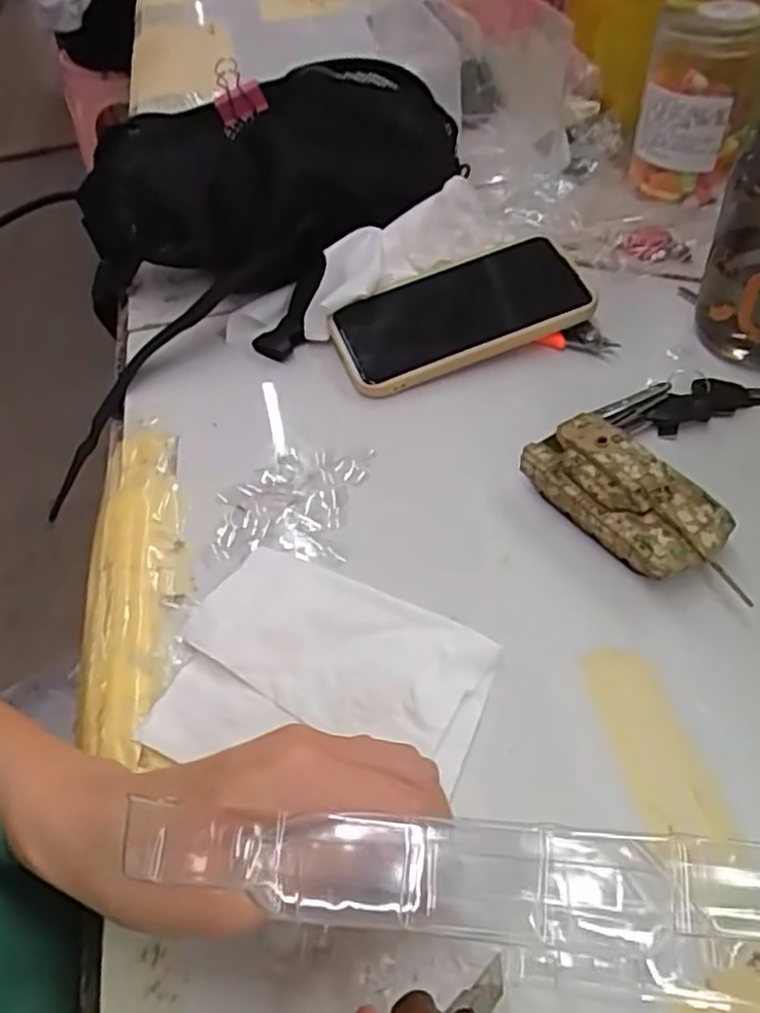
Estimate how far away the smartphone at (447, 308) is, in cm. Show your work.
Edges: (342, 360), (577, 272)
True size across the view ≈ 16.0 cm
Size in pixels = √((577 - 342)² + (360 - 272)²) = 251 px
Focal length ≈ 720 px
Distance = focal length · true size / size in pixels = 720 · 16.0 / 251 = 45.9 cm
